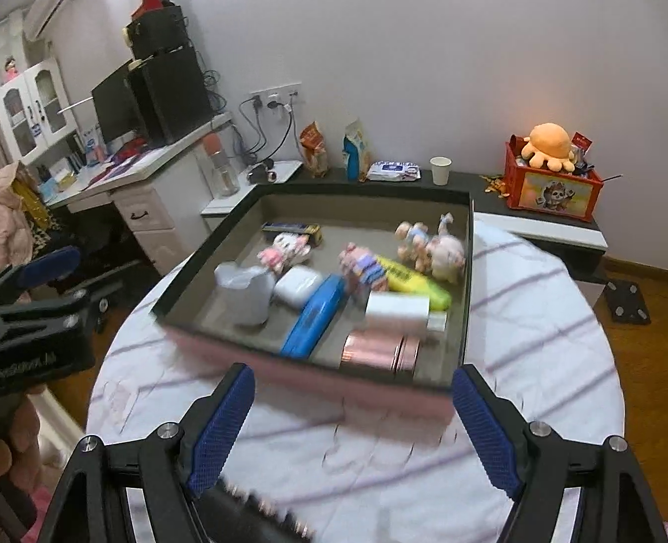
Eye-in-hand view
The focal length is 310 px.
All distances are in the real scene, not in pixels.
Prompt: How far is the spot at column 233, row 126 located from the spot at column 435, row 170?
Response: around 90.1 cm

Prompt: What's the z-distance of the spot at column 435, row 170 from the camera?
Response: around 100.2 cm

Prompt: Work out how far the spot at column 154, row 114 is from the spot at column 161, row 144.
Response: around 13.3 cm

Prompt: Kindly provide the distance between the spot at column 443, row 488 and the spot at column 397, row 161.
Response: around 116.9 cm

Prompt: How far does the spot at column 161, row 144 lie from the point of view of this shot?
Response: around 99.9 cm

